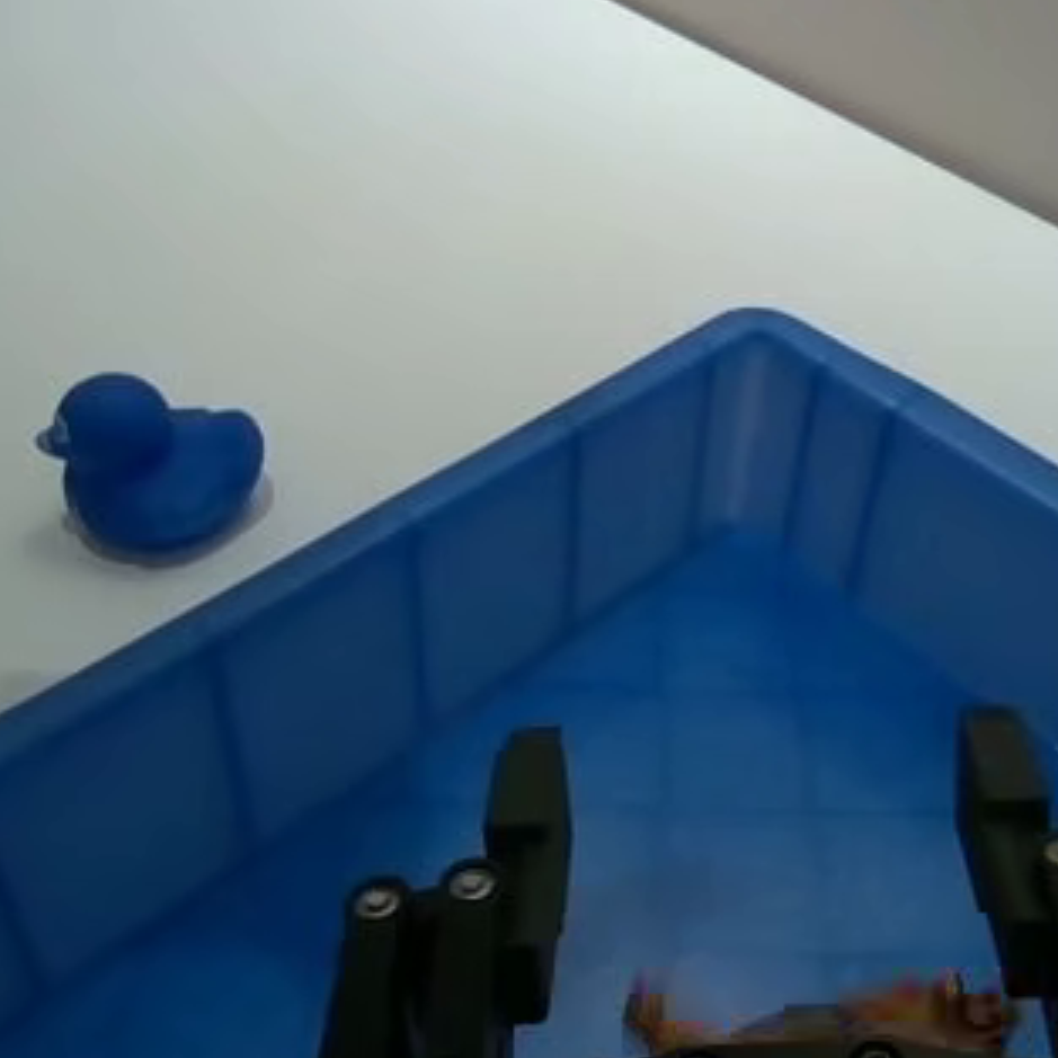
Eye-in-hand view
Side to side, the width of the blue doll is about 0.056 metres.
In camera coordinates, the blue doll has a depth of 0.343 metres.
